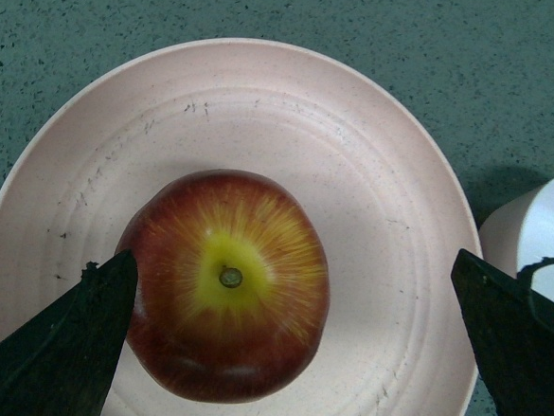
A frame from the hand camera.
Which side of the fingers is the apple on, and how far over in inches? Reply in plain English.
Best guess: 0.7 inches left.

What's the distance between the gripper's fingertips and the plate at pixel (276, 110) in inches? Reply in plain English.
I estimate 4.5 inches.

